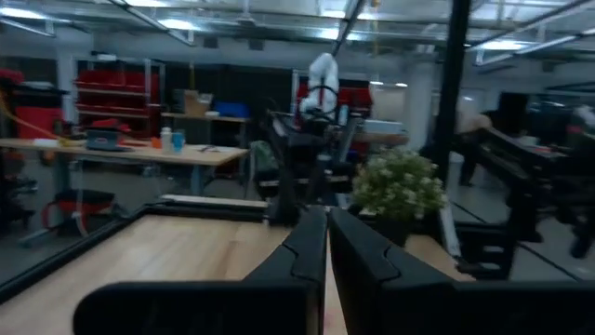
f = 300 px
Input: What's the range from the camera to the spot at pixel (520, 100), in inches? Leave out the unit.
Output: 168.6
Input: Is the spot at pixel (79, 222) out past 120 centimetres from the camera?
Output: Yes
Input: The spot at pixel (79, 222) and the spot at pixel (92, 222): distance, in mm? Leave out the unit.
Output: 97
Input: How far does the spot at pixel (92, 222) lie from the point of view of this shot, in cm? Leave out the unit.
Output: 246.5
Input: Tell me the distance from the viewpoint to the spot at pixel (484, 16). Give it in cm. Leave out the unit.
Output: 378.4
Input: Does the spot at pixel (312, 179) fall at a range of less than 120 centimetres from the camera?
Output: Yes
